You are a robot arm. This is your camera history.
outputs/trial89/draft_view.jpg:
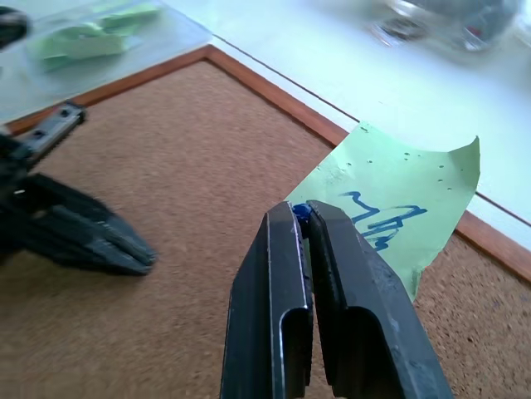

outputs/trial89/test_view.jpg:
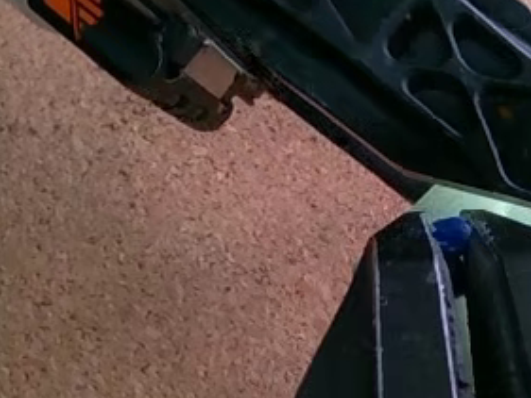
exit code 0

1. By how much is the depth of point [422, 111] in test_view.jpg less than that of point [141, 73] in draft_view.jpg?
201 mm
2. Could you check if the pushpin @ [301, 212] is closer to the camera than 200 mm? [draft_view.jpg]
yes
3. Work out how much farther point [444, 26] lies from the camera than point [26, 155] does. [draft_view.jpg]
144 mm
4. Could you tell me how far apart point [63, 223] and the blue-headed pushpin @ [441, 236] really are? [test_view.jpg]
139 mm
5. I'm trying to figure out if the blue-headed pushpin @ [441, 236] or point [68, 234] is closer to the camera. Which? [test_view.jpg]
the blue-headed pushpin @ [441, 236]
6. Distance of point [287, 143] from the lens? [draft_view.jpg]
239 mm
